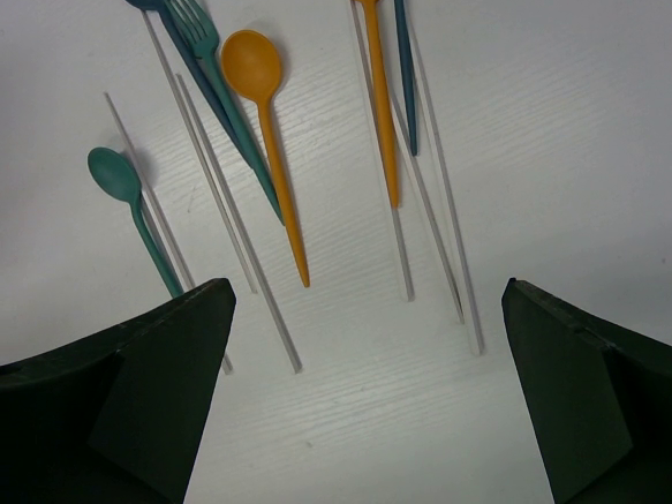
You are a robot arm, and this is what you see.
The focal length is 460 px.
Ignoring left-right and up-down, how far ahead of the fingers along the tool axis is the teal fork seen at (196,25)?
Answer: 230 millimeters
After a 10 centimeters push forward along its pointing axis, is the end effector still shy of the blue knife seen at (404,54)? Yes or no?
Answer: yes
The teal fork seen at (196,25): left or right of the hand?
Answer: left
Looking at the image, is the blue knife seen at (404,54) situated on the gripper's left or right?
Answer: right
